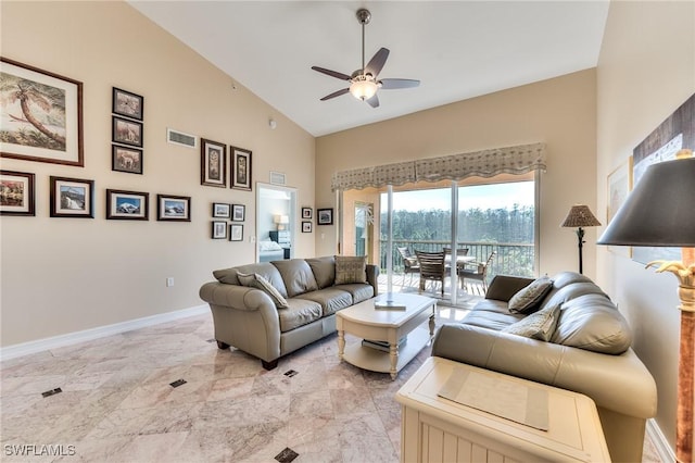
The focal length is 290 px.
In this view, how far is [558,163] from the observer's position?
12.7 feet

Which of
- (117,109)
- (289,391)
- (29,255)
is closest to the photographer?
(289,391)

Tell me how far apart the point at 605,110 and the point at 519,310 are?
8.12 ft

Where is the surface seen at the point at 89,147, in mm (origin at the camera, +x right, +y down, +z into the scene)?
(-2999, -979, 3338)

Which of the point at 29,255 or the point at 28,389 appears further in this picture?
the point at 29,255

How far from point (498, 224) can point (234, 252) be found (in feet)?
14.1

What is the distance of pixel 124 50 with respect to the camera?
11.7ft

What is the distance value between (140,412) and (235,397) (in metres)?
0.63

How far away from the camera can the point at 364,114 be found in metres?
5.19

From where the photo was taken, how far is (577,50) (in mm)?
3338

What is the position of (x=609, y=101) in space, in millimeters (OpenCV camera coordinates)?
(2732, -1352, 2990)

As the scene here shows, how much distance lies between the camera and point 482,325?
241cm

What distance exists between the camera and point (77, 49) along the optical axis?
3230 mm

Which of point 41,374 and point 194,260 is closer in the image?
point 41,374

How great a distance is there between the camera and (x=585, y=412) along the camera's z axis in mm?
1078

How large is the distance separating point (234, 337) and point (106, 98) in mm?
3240

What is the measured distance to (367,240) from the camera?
6156mm

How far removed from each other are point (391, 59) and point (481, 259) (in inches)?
128

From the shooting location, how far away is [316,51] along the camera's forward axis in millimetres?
3744

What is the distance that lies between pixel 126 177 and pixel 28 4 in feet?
5.98

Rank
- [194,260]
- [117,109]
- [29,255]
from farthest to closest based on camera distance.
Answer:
[194,260] > [117,109] > [29,255]

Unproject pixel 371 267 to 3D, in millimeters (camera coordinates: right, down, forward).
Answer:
(363, 541, 4266)

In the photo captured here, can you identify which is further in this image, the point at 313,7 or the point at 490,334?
the point at 313,7
